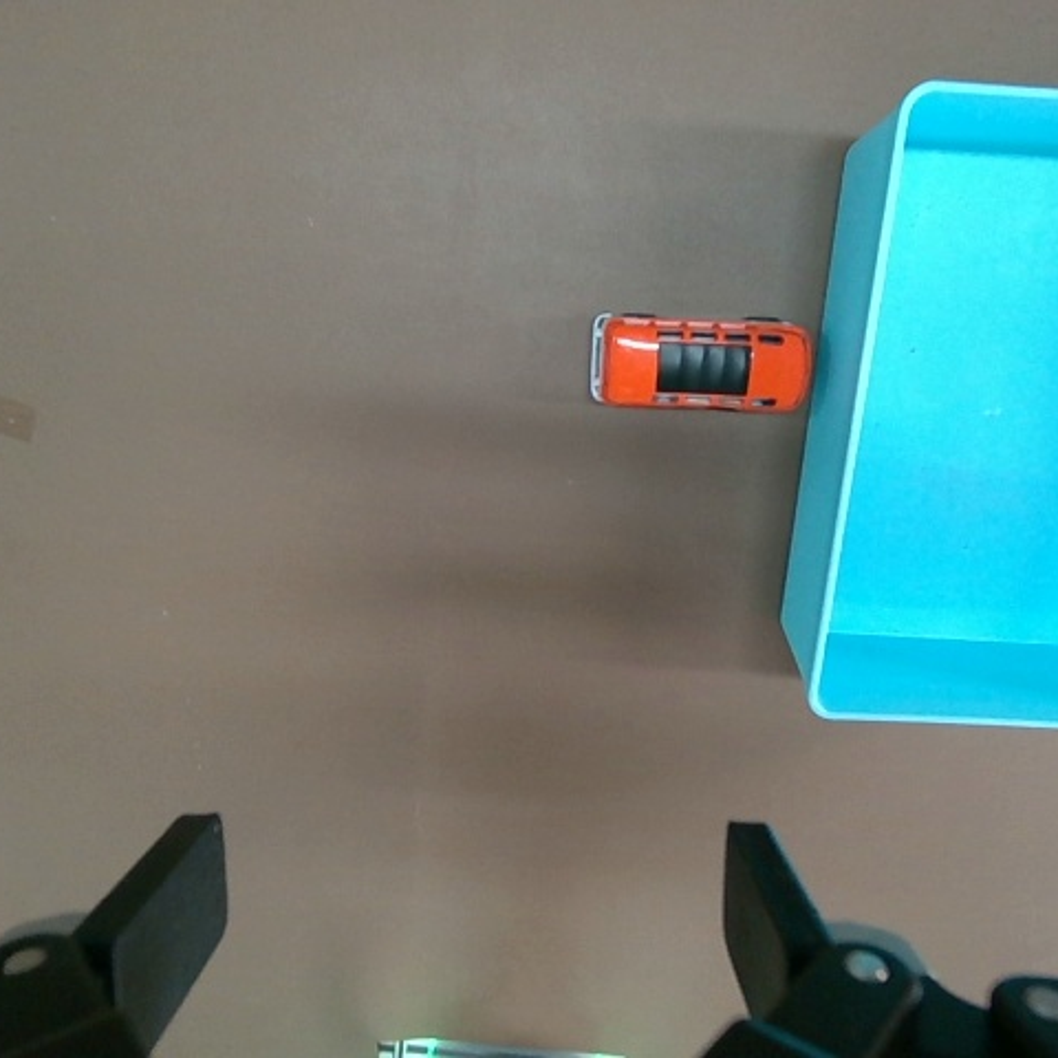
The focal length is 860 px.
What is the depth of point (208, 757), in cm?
59.7
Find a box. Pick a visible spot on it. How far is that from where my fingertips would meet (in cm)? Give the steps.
Where the fingertips would meet: pixel (482, 843), depth ~ 16.4 cm
Box: pixel (832, 441), depth ~ 46.3 cm
Ahead = object depth - fingertip depth = 46.3 - 16.4 = 29.9 cm
Right of the fingertips ~ 17.0 cm
Down from the fingertips ~ -10.9 cm
Total distance = sqrt(ahead**2 + right**2 + down**2) = sqrt(29.9**2 + 17.0**2 + (-10.9)**2) = 36.1 cm
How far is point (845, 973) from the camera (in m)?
0.103
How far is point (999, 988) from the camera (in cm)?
10.0
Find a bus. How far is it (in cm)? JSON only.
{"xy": [704, 364], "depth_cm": 46.4}
